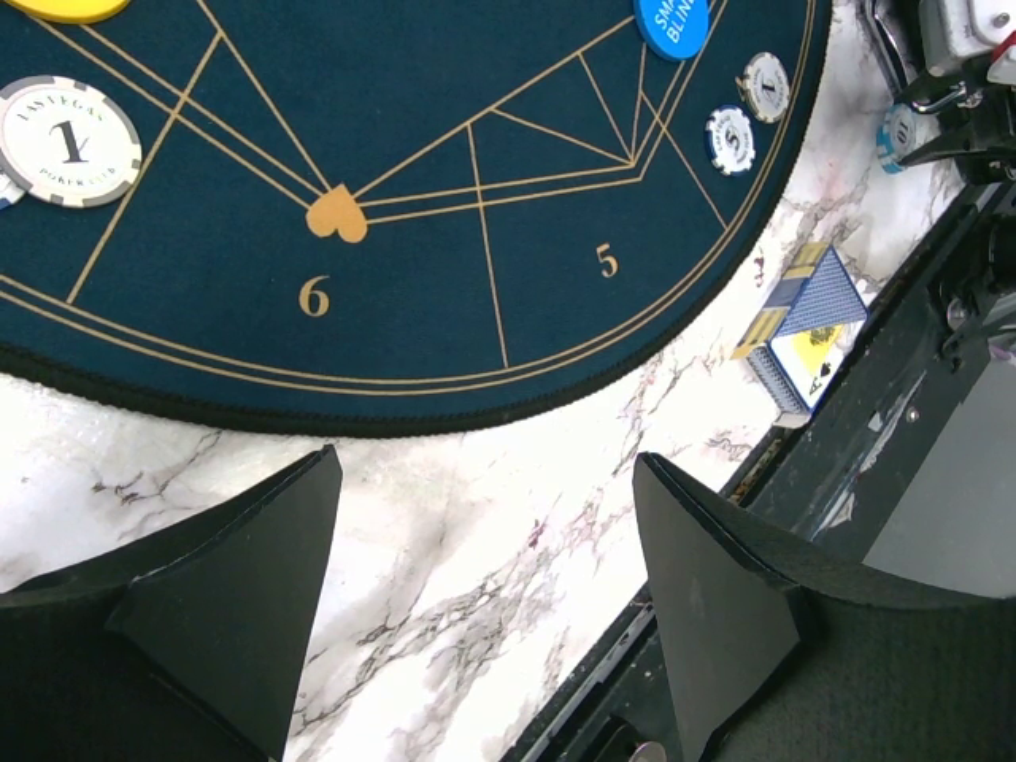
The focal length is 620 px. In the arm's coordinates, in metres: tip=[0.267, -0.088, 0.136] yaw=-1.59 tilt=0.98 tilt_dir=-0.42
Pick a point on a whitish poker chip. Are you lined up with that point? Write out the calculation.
Whitish poker chip: at (69, 142)
Going straight down, the gripper lands at: (346, 434)
Offset right in the picture ~ -0.093 m
Offset up in the picture ~ 0.098 m
Picture right, in the arm's axes = (cos(yaw), sin(yaw)) = (cos(-1.59), sin(-1.59)) = (-0.019, -1.000)
Picture up, in the arm's axes = (-sin(yaw), cos(yaw)) = (1.000, -0.019)
Move = offset right * picture right + offset up * picture up = -0.093 * (-0.019, -1.000) + 0.098 * (1.000, -0.019) = (0.100, 0.091) m
Goal = tip + move = (0.267, -0.088) + (0.100, 0.091) = (0.367, 0.003) m
Length of the move = sqrt(0.100**2 + 0.091**2) = 0.135 m
Lined up (within 0.02 m)? 0.135 >= 0.02, so no
